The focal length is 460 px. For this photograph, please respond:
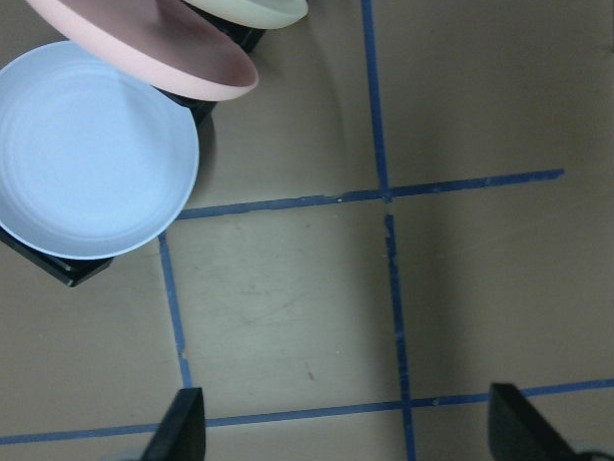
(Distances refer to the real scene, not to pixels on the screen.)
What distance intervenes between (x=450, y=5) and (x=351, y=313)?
32.6 cm

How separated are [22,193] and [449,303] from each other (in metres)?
0.441

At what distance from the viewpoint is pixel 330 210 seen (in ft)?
1.596

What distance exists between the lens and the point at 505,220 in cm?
48.6

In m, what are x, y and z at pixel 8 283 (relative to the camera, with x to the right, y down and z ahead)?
(-0.324, 0.057, 0.502)

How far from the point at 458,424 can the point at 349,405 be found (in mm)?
126

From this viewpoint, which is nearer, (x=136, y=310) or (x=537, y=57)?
(x=537, y=57)

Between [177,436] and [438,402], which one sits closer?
[177,436]

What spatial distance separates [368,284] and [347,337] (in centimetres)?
6.4

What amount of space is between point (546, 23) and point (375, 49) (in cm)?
16.8

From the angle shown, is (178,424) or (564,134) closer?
(178,424)

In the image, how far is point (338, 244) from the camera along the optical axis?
1.615ft

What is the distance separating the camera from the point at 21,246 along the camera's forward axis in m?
0.425

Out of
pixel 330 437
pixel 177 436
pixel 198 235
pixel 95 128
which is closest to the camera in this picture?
pixel 177 436

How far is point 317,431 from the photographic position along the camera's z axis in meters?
0.529

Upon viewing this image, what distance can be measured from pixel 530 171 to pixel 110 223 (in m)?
0.423

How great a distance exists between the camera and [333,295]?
0.502 m

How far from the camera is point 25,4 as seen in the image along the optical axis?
0.456 meters

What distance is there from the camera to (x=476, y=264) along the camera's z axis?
495 millimetres

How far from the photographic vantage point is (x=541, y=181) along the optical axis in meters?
0.478

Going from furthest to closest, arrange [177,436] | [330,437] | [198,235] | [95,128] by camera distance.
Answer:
[330,437], [198,235], [95,128], [177,436]

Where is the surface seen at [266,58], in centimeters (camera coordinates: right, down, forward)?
(-4.0, -17.1, 46.2)

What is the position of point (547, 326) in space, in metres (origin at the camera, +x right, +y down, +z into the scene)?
(0.261, 0.104, 0.505)
